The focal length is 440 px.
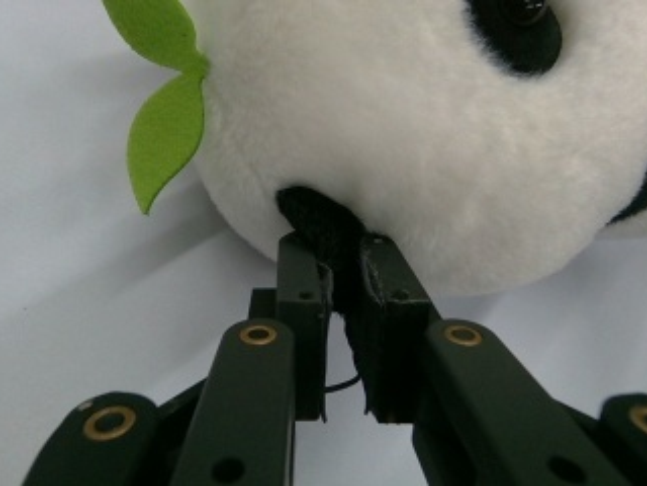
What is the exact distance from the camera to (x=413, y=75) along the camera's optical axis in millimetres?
108

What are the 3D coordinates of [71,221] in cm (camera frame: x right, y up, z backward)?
(-7.3, 0.6, -12.2)

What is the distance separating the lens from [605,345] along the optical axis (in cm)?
21.6

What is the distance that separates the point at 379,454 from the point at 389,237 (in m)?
0.076

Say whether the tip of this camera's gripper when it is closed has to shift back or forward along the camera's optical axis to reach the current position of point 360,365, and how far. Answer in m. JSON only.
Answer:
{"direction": "back", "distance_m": 0.023}

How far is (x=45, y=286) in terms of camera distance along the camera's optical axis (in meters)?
0.112

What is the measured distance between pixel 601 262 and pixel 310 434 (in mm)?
195

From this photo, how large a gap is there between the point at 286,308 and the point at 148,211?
70mm

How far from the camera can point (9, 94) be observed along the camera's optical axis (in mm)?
128

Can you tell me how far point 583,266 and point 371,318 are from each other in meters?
0.196

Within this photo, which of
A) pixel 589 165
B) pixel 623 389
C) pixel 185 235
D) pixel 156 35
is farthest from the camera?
pixel 623 389

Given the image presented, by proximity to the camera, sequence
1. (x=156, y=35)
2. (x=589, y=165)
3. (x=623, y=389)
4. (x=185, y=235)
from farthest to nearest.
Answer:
(x=623, y=389), (x=185, y=235), (x=589, y=165), (x=156, y=35)

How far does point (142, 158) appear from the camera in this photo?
10.4 cm

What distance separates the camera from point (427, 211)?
0.324ft

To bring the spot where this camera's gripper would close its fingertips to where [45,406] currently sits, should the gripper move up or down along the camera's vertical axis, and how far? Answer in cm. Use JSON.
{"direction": "down", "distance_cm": 3.2}

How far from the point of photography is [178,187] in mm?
144

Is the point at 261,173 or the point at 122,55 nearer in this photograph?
the point at 261,173

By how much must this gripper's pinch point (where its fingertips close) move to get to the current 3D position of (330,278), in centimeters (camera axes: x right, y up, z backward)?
(-0.1, 0.0, 2.2)

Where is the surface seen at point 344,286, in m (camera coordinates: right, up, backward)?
(0.004, -0.010, -0.097)

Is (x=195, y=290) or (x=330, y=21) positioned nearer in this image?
(x=330, y=21)

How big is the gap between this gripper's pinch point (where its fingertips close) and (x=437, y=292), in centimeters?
2.8

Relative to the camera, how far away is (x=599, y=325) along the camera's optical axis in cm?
22.0

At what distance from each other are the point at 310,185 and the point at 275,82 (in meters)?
0.031

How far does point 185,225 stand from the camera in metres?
0.139

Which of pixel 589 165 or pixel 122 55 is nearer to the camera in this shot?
pixel 589 165

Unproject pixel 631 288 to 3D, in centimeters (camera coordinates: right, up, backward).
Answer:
(16.6, -2.5, -24.6)

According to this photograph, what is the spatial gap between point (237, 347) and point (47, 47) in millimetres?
136
